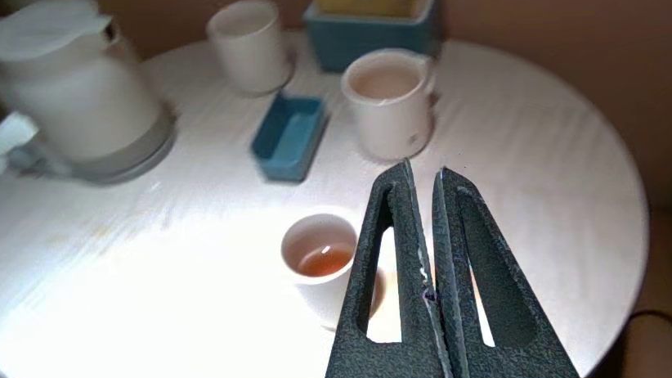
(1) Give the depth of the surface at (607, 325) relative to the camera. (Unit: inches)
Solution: Approx. 17.4 inches
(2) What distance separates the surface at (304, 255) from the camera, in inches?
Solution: Approx. 19.0 inches
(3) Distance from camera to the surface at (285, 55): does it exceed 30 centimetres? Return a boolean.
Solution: True
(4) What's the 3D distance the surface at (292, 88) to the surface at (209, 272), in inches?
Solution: Approx. 12.0 inches
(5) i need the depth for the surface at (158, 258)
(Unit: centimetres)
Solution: Approx. 60.3 centimetres
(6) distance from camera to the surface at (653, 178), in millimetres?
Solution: Approx. 875 millimetres
